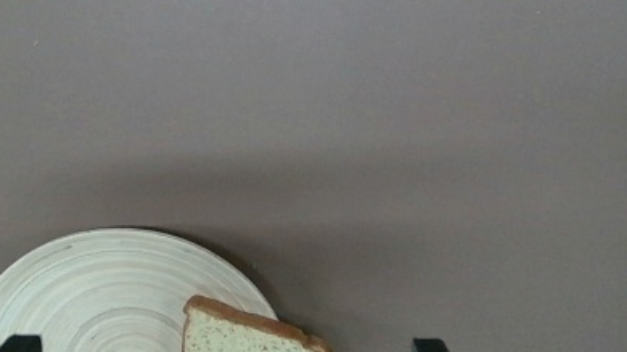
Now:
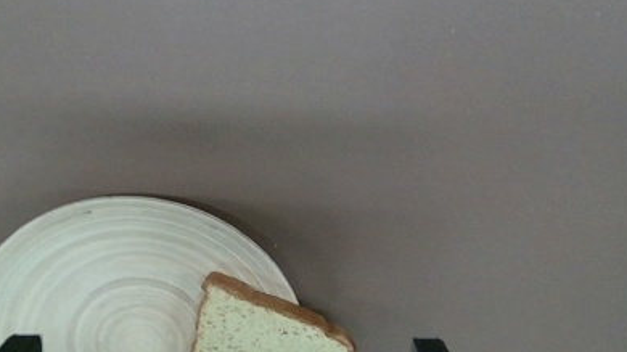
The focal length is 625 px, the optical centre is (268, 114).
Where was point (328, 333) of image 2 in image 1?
[306, 345]
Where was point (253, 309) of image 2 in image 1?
[232, 327]
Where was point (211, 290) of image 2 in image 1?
[192, 312]
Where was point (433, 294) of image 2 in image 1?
[413, 301]
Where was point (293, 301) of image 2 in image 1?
[272, 317]
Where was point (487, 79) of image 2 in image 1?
[439, 85]
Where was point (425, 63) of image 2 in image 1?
[376, 76]
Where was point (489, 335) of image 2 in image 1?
[475, 337]
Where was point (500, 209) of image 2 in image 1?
[469, 211]
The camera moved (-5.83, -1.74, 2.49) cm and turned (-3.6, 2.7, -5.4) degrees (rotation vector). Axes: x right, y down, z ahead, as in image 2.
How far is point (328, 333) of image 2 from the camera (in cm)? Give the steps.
Same point in image 1: (306, 345)
Lens distortion: small
Corrected for the turn = (306, 345) rotated by (3.6, -2.7, 5.4) degrees = (256, 302)
Shift in x = 256 - 328 = -72 px
Pixels from centre = 256 - 268 = -12 px
Depth = (focal length × move right - pixels from centre × move ahead) / shift = (625 × (-5.83) - (-12) × 2.49) / (-72) = (-3643.75 - (-29.88)) / (-72) = -3613.87 / (-72) = 50.2 cm
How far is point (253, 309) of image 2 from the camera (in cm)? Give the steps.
Same point in image 1: (232, 327)
Lens distortion: small
Corrected for the turn = (232, 327) rotated by (3.6, -2.7, 5.4) degrees = (186, 279)
Shift in x = 186 - 253 = -67 px
Pixels from centre = 186 - 268 = -82 px
Depth = (focal length × move right - pixels from centre × move ahead) / shift = (625 × (-5.83) - (-82) × 2.49) / (-67) = (-3643.75 - (-204.18)) / (-67) = -3439.57 / (-67) = 51.3 cm
